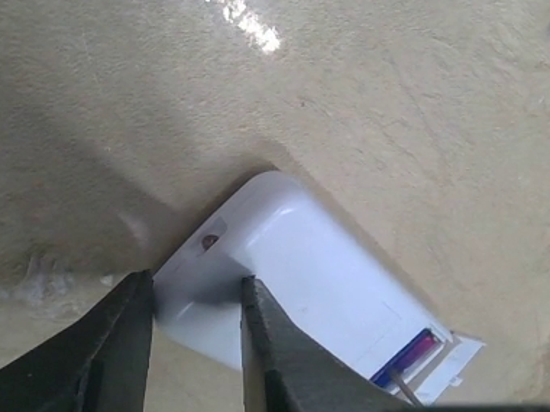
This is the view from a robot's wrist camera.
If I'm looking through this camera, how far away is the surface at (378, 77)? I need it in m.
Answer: I'd estimate 0.158 metres.
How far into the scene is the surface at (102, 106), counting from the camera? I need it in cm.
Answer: Close to 12.4 centimetres.
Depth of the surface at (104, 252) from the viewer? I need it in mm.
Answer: Close to 146 millimetres.
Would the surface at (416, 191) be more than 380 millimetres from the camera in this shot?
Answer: no
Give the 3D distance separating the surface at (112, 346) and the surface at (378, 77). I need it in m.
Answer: Just about 0.104 metres.
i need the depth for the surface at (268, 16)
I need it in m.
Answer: Somewhere near 0.132 metres.
